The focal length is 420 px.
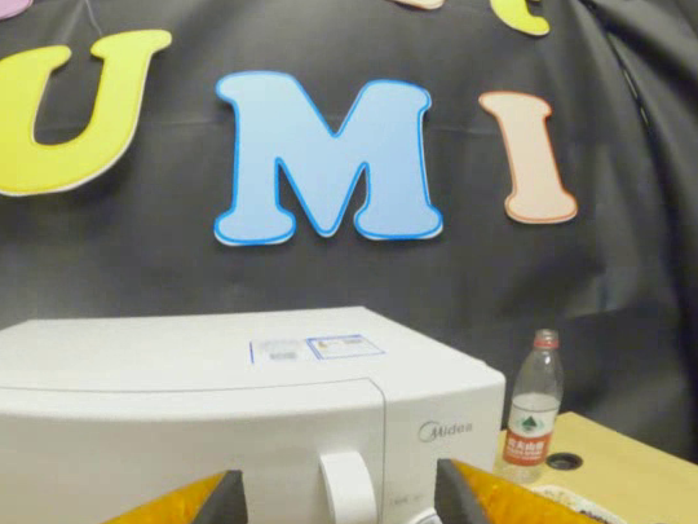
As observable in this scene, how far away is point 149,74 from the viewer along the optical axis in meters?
0.54

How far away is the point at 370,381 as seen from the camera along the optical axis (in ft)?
0.71

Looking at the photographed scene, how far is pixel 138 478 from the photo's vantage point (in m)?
0.16

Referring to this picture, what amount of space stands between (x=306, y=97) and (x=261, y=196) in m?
0.20

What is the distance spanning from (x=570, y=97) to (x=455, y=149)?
427mm

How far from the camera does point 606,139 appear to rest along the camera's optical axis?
819mm

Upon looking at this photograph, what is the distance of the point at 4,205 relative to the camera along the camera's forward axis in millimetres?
445

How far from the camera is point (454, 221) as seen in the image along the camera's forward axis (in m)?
0.68

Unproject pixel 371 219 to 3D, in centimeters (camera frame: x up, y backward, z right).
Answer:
(7.5, -63.3, 3.5)

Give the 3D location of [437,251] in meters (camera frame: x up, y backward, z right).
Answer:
(0.020, -0.663, 0.145)

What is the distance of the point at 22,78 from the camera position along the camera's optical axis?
468 millimetres

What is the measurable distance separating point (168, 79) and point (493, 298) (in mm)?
676

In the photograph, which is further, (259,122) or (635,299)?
(635,299)

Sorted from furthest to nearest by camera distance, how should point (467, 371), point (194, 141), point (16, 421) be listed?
1. point (194, 141)
2. point (467, 371)
3. point (16, 421)

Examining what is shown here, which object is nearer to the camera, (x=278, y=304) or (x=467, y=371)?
(x=467, y=371)

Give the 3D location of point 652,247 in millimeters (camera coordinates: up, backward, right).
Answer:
(50, -791, 721)

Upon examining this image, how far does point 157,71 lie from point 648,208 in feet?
3.54

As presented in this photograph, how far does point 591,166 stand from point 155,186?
2.843 feet

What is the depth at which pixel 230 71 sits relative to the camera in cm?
58.5

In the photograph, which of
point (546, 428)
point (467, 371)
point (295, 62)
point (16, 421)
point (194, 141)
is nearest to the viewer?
point (16, 421)

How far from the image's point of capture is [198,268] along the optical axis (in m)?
0.55

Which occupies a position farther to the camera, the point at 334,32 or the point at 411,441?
the point at 334,32

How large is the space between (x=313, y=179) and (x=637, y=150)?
2.718 feet
